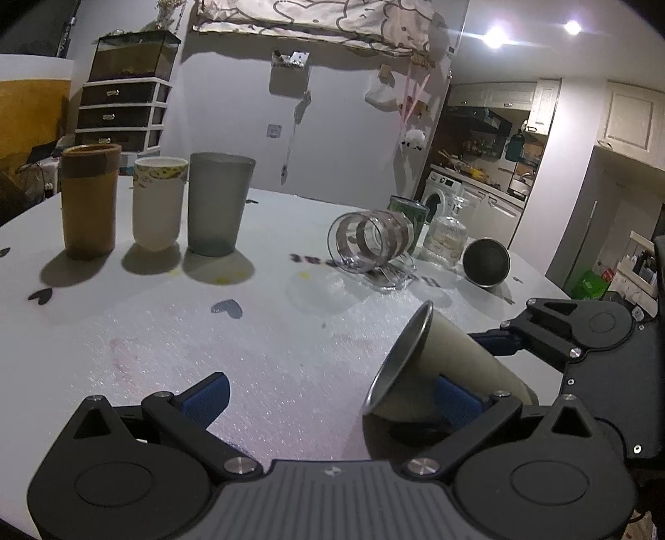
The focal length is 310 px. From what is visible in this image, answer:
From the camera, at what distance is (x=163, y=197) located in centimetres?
27.1

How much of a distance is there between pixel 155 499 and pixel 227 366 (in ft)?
0.526

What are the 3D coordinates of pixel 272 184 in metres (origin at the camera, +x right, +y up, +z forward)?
(-0.238, 0.477, 1.172)

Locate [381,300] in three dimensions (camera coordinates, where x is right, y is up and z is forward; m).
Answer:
(0.054, 0.003, 0.337)

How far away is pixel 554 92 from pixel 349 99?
163.7cm

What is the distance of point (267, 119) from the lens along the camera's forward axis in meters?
1.024

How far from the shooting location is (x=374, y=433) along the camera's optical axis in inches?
7.18

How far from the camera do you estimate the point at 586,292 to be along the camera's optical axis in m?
1.480

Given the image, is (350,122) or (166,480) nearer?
(166,480)

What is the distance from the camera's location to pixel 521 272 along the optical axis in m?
0.644

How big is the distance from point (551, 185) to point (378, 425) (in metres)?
2.054

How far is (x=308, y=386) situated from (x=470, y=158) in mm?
3536

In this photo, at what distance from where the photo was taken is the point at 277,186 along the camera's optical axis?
1.180 metres

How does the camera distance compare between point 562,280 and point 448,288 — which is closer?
point 448,288

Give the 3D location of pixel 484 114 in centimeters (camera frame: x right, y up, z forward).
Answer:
(141.6, 175.2, 223.1)

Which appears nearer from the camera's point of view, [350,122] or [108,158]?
[108,158]

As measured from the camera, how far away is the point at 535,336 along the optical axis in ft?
0.504

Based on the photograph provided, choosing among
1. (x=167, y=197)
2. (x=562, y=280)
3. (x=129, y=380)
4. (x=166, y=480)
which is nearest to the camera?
(x=166, y=480)

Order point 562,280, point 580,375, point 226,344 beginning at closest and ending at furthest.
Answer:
point 580,375
point 226,344
point 562,280

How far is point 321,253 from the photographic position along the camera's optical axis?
408 mm

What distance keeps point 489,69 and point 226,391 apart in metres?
2.868

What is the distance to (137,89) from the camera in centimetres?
69.0

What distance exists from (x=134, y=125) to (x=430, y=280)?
1.037 metres
